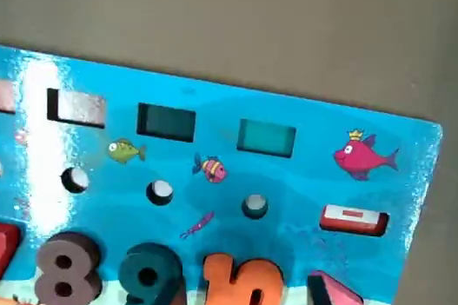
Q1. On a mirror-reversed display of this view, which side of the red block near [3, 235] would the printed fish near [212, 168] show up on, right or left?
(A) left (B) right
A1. A

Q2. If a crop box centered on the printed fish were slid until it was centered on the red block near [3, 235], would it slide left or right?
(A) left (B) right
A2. A

